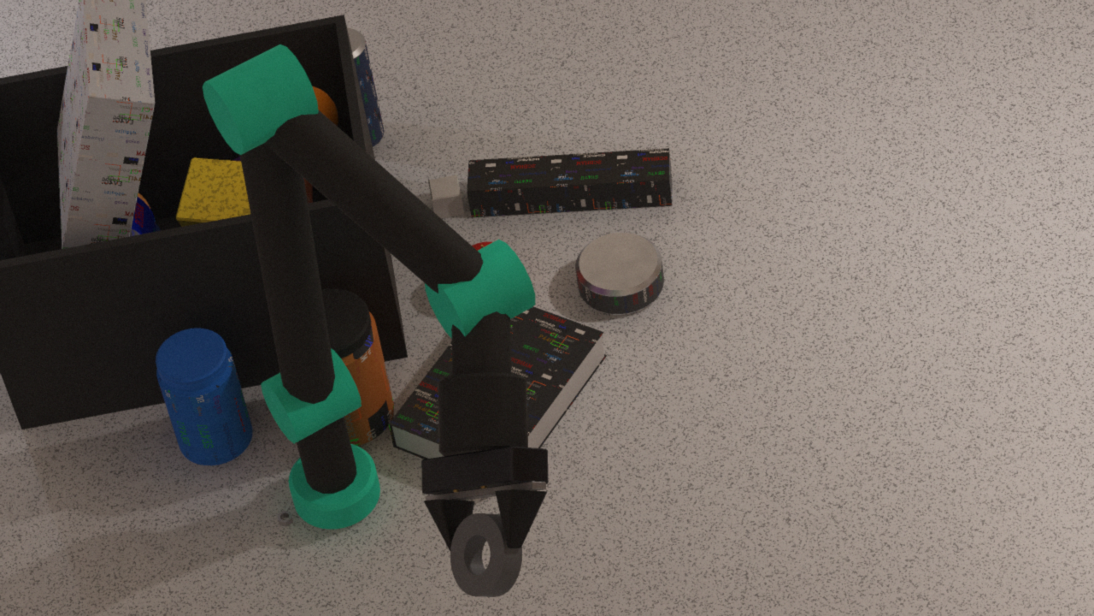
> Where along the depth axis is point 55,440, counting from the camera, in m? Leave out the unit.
2.73
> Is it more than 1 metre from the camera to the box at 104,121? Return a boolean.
True
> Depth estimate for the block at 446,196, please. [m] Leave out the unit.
2.86
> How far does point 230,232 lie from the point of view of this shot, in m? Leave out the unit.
2.60
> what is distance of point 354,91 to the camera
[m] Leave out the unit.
2.70
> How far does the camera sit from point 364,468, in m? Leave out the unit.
2.62
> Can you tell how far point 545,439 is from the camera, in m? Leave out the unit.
2.67
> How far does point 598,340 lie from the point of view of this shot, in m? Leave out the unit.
2.71
